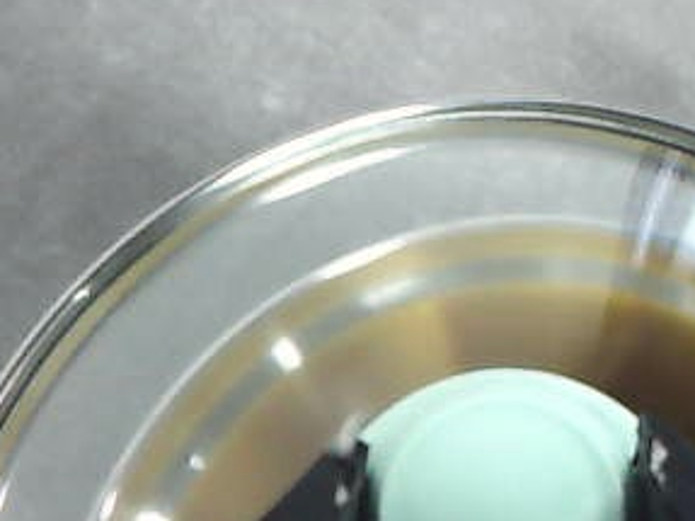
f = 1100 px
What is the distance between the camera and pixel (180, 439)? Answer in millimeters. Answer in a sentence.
Relative to the camera, pixel (180, 439) sits at a depth of 176 millimeters.
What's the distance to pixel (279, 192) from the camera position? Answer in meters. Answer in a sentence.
Relative to the camera, pixel (279, 192) sits at a depth of 0.179 meters.
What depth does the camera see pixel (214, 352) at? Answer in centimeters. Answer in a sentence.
Pixel (214, 352) sits 17.8 centimeters from the camera.
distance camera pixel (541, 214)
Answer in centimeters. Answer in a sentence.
The estimated depth of pixel (541, 214) from the camera is 17.7 centimeters.
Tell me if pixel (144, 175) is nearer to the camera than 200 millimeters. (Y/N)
N.
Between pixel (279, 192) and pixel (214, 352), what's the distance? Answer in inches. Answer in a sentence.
The vector from pixel (279, 192) to pixel (214, 352) has a length of 1.1 inches.
